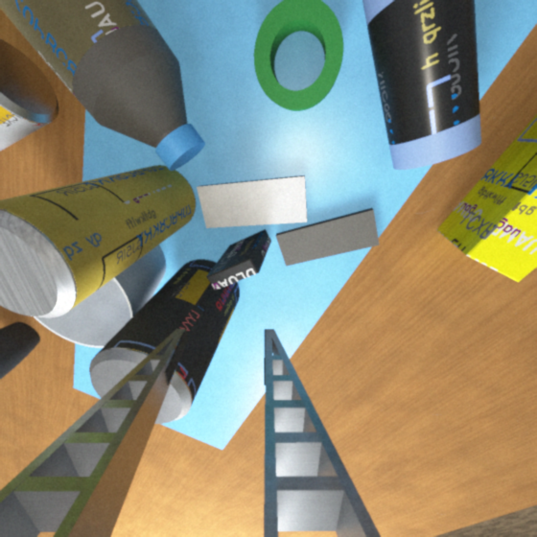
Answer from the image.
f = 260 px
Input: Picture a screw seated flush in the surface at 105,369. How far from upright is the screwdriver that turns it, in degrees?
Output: 0 deg
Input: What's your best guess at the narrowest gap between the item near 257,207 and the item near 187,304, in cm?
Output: 3 centimetres
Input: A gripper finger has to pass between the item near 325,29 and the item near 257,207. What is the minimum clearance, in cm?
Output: 4 centimetres
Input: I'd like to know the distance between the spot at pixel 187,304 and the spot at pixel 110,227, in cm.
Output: 8 centimetres
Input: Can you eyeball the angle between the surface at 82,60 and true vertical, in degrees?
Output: 89 deg
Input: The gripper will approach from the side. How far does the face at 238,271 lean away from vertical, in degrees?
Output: 90 deg
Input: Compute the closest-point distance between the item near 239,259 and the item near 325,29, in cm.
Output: 9 centimetres
